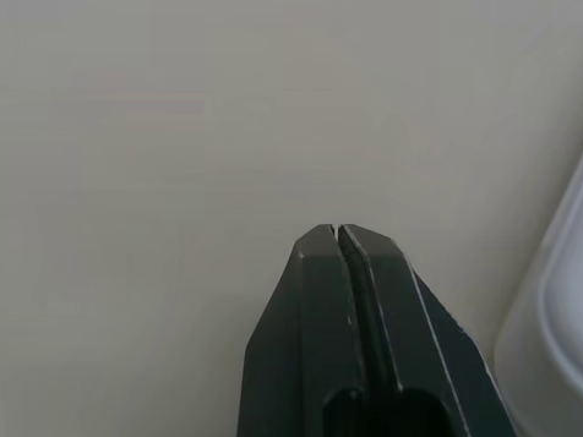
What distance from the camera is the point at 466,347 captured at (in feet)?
0.212

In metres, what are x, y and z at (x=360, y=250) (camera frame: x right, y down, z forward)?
(0.011, 0.005, 0.077)

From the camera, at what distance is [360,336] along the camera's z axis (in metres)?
0.064

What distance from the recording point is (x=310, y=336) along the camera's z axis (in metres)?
0.062

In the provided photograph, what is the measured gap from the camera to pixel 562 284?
0.089 meters

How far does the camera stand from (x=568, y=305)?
0.281 feet

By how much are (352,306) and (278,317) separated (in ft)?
0.035

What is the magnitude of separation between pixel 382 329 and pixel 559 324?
0.130ft

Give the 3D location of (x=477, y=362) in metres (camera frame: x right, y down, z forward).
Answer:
(0.024, 0.019, 0.063)

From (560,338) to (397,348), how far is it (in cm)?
3.8

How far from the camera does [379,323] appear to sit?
0.208ft

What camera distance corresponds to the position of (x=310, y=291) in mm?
69

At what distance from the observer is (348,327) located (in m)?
0.063

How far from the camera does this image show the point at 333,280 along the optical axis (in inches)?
2.78

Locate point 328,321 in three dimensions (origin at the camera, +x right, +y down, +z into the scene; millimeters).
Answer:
(5, 14, 64)
